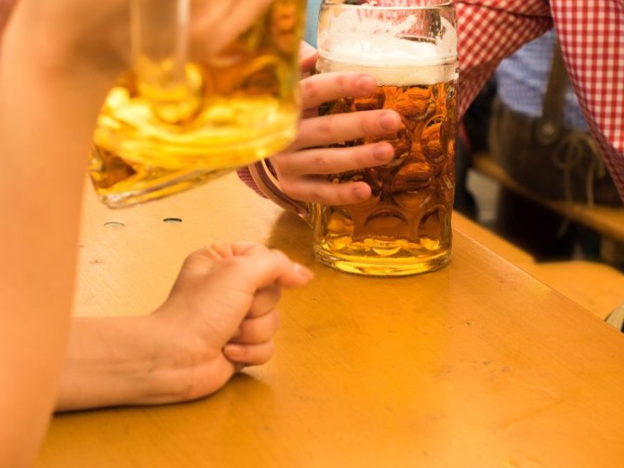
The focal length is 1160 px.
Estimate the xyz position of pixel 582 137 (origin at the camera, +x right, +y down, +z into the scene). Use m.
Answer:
(0.60, -0.22, 2.57)

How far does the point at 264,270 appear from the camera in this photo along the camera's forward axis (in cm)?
93

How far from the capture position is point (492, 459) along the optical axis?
802mm

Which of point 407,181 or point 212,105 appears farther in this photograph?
point 407,181

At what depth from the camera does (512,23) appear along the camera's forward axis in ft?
5.28

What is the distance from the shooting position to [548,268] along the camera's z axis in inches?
92.1

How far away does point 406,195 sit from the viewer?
3.68ft

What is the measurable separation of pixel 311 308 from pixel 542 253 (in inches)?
71.4

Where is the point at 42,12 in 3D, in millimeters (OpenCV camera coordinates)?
(-145, -119, 619)

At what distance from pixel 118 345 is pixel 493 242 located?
1644 mm

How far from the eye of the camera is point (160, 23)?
0.55 meters

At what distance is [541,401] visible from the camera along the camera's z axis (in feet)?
2.90

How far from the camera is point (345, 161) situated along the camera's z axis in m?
1.11

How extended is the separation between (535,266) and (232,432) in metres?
1.55

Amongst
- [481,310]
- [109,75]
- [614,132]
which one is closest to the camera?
[109,75]

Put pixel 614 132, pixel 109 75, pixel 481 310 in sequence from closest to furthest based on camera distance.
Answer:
1. pixel 109 75
2. pixel 481 310
3. pixel 614 132

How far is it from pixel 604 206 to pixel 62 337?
2.03 metres

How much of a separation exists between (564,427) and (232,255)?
1.02 feet

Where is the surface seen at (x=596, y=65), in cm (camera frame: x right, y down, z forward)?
(38, -23, 154)

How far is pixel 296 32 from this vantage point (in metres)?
0.69

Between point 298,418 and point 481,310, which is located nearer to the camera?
point 298,418

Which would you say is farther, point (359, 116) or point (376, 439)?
point (359, 116)

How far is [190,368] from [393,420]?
16 centimetres
